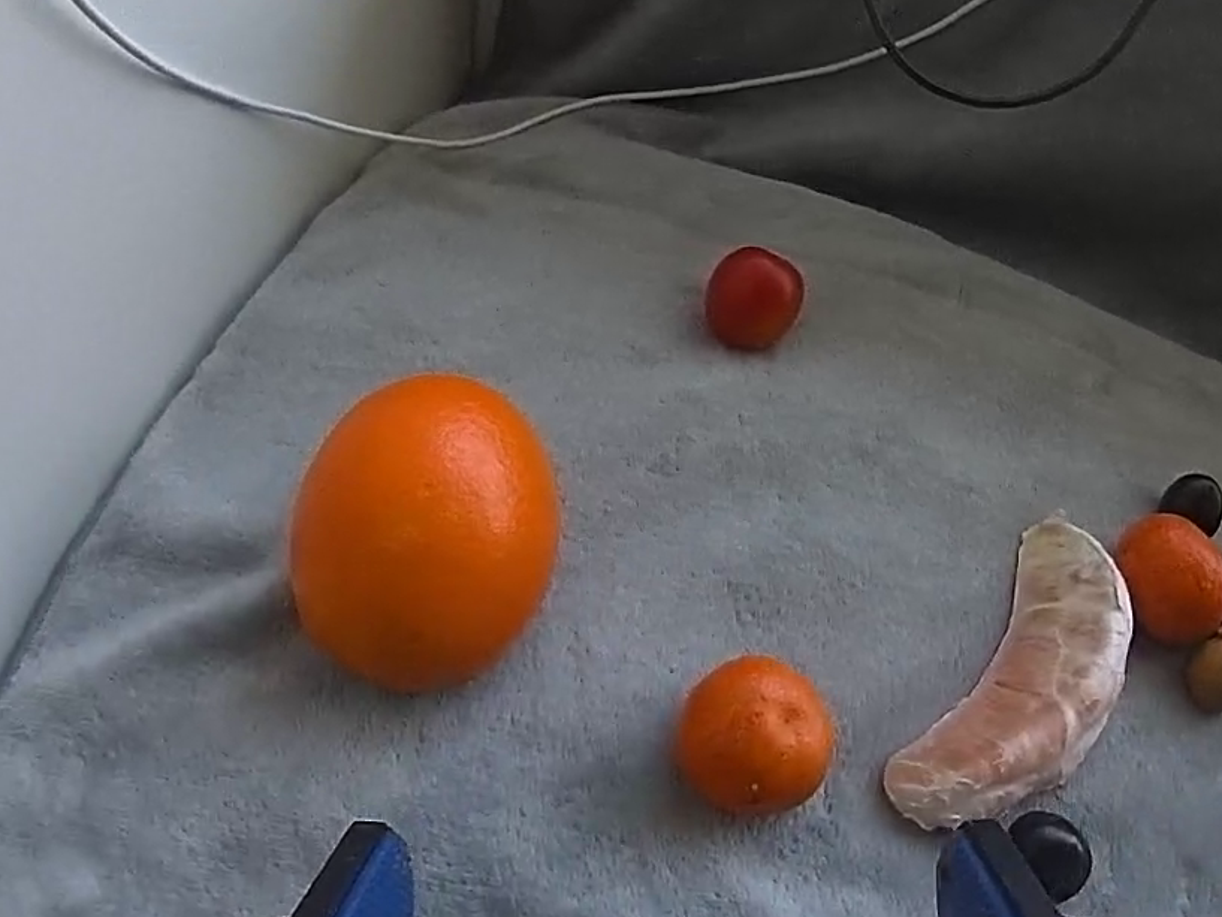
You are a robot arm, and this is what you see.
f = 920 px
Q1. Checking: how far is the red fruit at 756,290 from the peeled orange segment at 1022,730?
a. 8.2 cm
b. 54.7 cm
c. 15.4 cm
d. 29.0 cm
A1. c

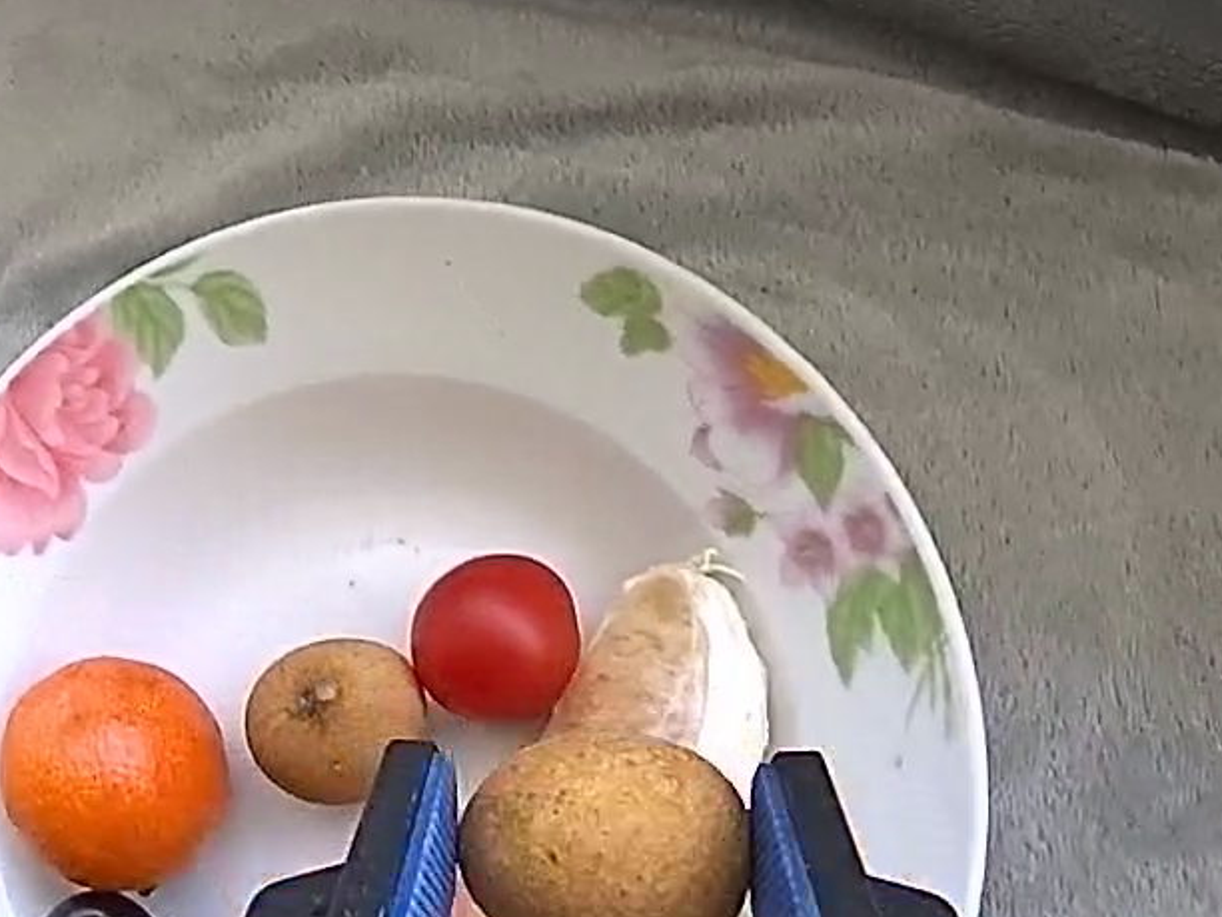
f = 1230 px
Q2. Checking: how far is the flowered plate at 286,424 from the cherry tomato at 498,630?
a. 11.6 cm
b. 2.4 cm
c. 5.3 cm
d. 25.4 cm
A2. c

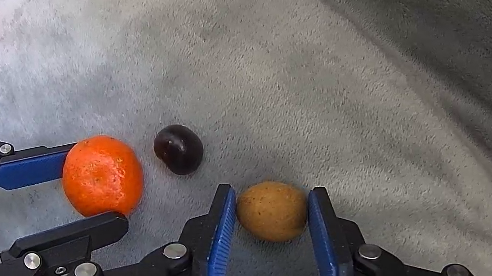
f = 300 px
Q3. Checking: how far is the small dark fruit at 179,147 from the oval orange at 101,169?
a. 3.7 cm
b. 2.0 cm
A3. a

